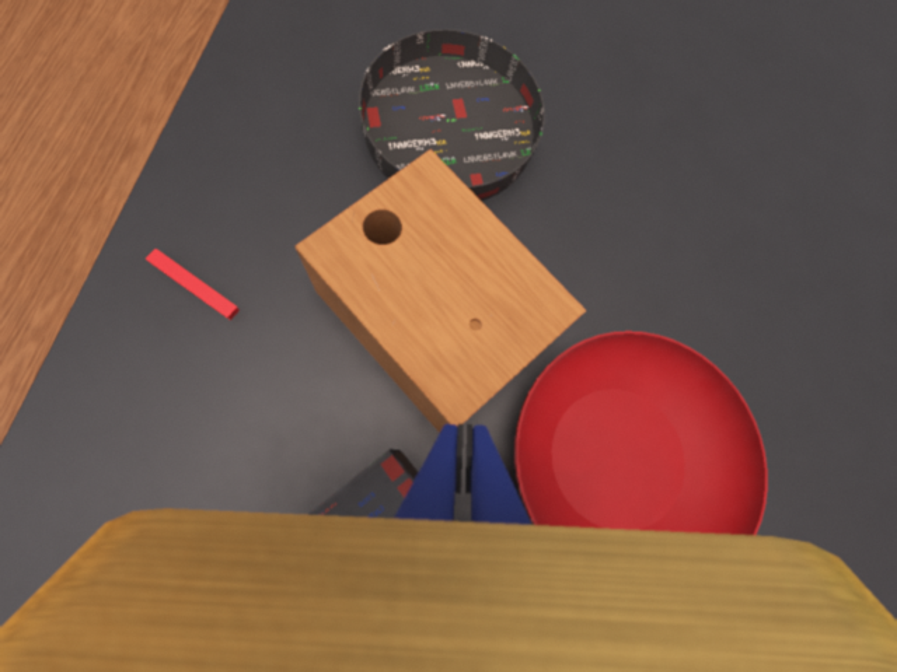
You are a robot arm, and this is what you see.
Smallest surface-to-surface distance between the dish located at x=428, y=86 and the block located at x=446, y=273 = 0.6 cm
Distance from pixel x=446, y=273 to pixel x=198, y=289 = 16.1 cm
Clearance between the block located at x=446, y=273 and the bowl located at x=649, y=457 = 0.9 cm
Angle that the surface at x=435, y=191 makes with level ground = 0 degrees
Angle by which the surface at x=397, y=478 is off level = 35 degrees
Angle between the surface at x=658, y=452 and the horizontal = 0 degrees
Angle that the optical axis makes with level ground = 74 degrees
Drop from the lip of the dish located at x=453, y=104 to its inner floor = 2.2 cm
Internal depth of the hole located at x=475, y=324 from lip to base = 0.4 cm
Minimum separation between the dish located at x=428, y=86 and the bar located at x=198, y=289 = 13.2 cm
